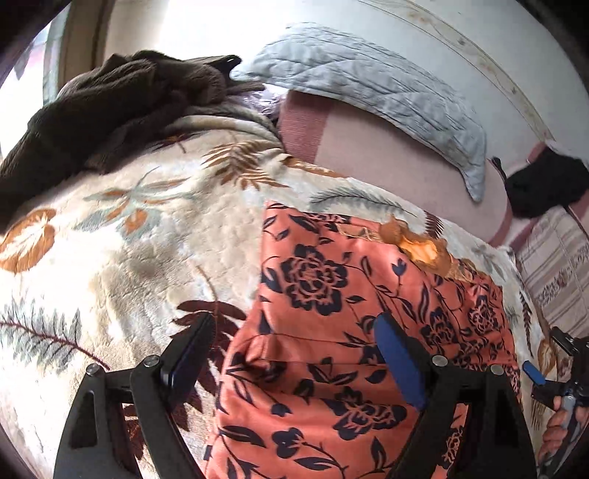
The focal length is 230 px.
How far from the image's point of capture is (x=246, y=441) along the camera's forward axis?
111mm

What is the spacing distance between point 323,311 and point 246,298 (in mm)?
69

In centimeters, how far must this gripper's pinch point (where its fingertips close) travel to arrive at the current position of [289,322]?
4.4

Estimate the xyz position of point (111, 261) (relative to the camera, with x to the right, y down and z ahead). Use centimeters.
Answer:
(-15.6, 0.7, 14.8)

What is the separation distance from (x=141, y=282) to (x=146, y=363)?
12.1 centimetres

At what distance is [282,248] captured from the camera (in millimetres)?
216

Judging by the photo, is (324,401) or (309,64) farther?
(309,64)

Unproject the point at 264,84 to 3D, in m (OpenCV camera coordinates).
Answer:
(-0.077, -0.445, 0.472)

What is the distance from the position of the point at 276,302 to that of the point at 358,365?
0.092 m

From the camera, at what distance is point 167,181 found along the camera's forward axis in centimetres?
25.8

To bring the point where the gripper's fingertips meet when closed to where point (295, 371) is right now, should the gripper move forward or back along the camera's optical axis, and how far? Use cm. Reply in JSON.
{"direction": "forward", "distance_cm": 2.9}

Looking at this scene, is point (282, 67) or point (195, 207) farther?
point (282, 67)

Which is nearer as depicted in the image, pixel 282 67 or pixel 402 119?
pixel 282 67

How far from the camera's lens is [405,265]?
264 millimetres

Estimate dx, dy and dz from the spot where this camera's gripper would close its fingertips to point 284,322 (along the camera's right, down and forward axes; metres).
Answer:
(-0.006, 0.018, 0.038)

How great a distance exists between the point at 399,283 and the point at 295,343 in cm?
15.1

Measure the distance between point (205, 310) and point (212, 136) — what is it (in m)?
0.324

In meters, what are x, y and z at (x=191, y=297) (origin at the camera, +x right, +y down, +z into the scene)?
(-0.087, 0.038, 0.178)

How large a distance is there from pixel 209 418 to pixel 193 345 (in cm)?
9.2

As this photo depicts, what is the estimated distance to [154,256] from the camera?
180 mm

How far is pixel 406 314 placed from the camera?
0.216 m

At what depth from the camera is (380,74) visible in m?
0.295

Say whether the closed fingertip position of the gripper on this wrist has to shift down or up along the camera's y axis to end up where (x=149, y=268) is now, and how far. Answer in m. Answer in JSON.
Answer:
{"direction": "up", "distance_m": 0.022}

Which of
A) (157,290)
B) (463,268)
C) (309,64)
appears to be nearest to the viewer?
(157,290)

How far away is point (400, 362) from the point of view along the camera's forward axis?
80 mm

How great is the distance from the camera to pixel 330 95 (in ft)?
1.096

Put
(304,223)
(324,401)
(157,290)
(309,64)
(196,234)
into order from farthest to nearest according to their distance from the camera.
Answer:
(309,64) > (304,223) > (196,234) > (157,290) > (324,401)
